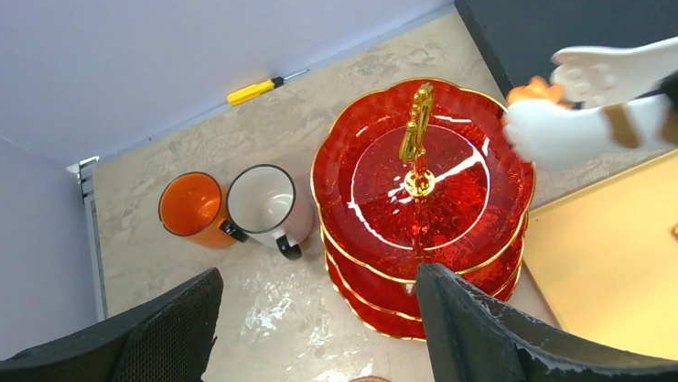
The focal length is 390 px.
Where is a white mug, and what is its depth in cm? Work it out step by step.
Location: (268, 207)
Edges: (232, 182), (310, 229)
Size in the image = sqrt((310 - 232)^2 + (229 - 182)^2) = 91 px
Actual size: about 11.4 cm
Distance from the camera = focal length * actual size / size in the image = 390 * 11.4 / 91 = 48.9 cm
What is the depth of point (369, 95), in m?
0.314
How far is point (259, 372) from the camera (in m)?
0.496
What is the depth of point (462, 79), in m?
0.586
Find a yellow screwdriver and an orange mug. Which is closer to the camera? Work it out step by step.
Yellow screwdriver: pixel (252, 91), depth: about 64.7 cm
Orange mug: pixel (193, 207), depth: about 55.5 cm
Compare the depths: 55.5 < 64.7
Closer to the camera: orange mug
